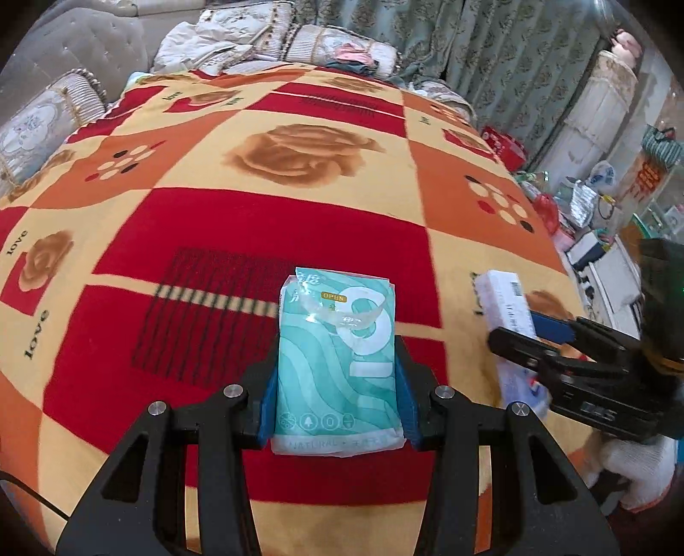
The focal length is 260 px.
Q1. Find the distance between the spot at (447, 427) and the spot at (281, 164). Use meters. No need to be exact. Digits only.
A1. 0.31

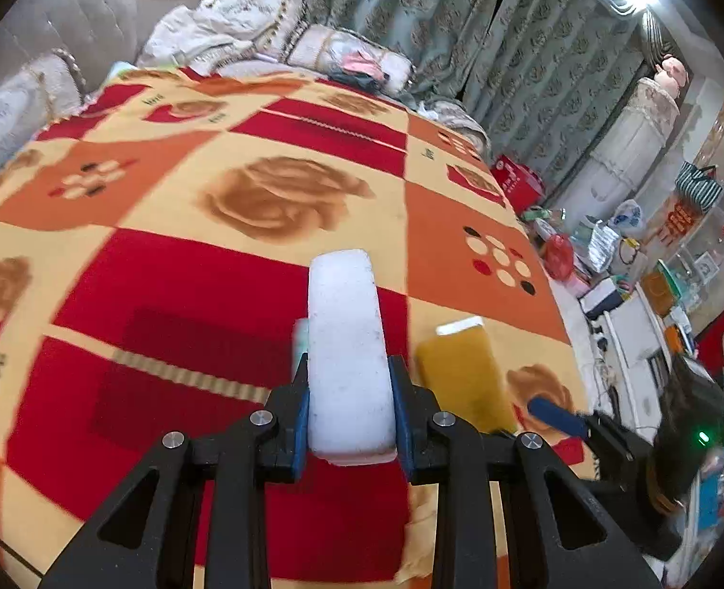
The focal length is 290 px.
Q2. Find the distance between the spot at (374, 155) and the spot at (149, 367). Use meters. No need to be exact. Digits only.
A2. 0.47

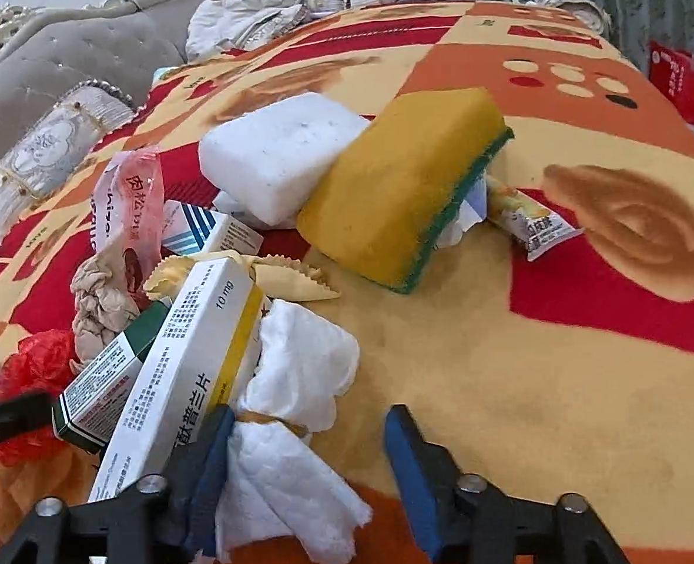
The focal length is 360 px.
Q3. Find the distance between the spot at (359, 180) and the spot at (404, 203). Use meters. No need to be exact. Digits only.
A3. 0.03

